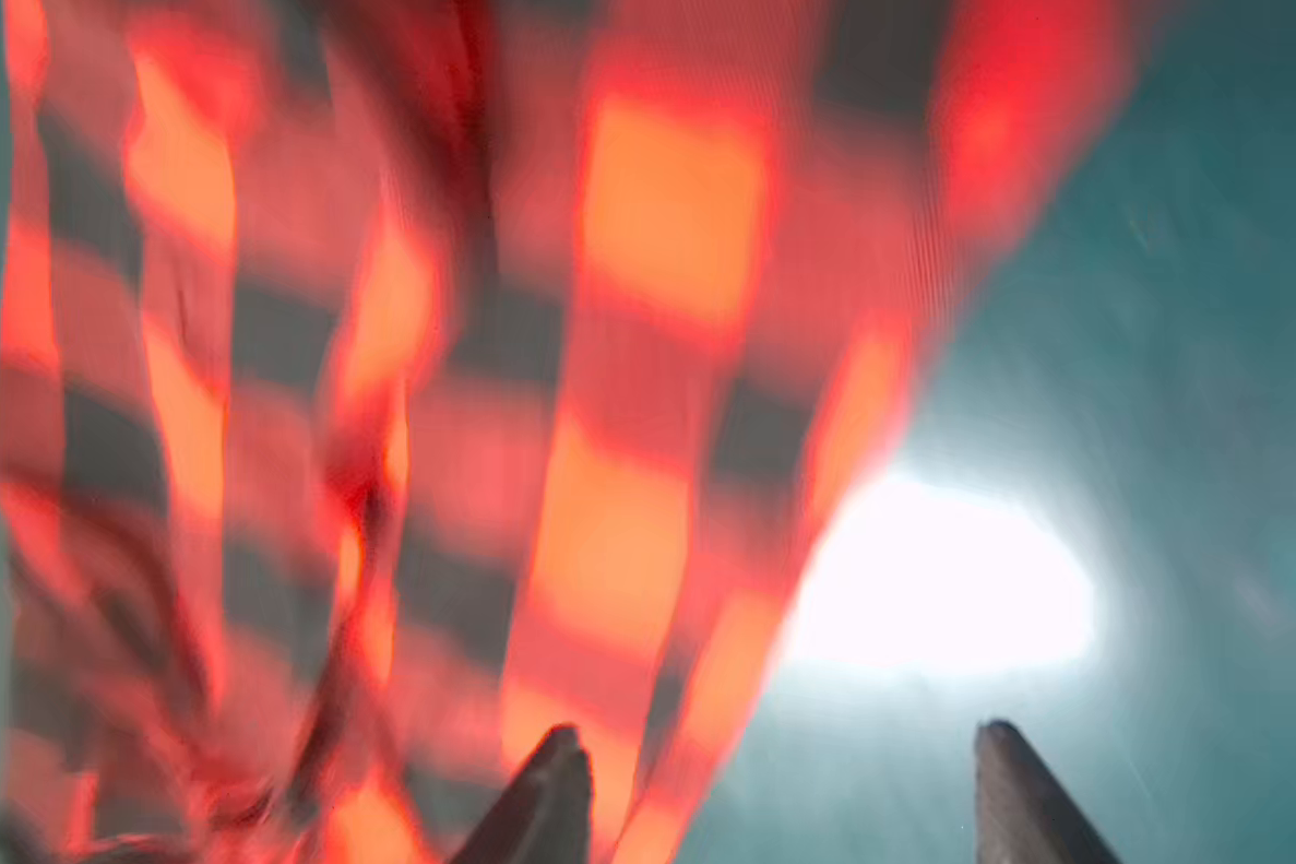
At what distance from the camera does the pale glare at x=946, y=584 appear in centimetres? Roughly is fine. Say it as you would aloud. Nineteen centimetres
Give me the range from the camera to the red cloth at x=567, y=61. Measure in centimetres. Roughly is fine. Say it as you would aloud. Seventeen centimetres
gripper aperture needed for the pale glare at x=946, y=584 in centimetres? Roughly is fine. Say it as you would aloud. Seven centimetres
